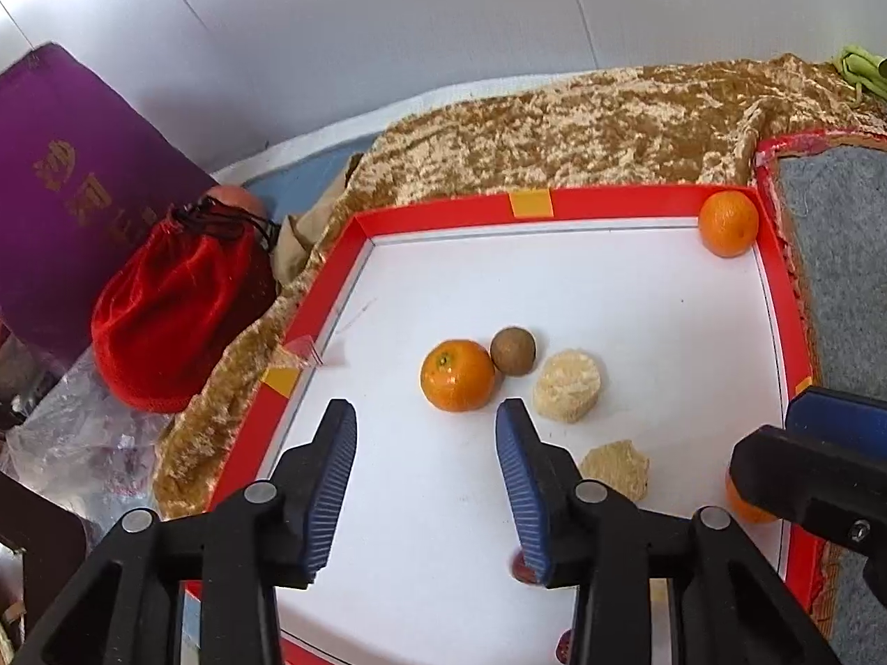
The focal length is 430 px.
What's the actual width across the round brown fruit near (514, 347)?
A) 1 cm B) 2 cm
B
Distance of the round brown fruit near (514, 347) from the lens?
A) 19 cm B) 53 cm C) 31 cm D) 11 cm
A
